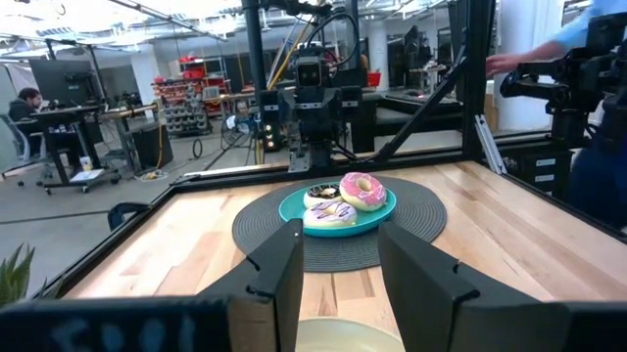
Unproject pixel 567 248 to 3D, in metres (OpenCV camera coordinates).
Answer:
(0.264, 0.073, 0.329)

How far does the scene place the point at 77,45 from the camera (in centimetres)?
361.7

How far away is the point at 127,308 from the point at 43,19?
192.90 inches

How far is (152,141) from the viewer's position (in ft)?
11.006

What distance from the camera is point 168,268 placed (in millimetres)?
376

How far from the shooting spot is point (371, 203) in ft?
1.465

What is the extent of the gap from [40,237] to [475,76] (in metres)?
2.672

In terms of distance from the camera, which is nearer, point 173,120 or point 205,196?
point 205,196

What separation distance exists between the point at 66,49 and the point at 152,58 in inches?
36.31

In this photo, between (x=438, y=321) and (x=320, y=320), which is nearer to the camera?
(x=438, y=321)

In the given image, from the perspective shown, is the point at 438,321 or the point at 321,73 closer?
the point at 438,321

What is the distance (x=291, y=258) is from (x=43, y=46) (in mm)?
4938

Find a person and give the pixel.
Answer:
[605,181]

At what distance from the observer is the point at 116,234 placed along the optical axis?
0.458 m

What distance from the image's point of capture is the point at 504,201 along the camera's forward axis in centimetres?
42.6

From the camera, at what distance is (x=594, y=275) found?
29.3 centimetres

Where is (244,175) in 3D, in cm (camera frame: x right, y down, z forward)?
(-14.6, -0.8, 64.4)

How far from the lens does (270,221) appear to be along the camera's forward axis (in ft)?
1.466
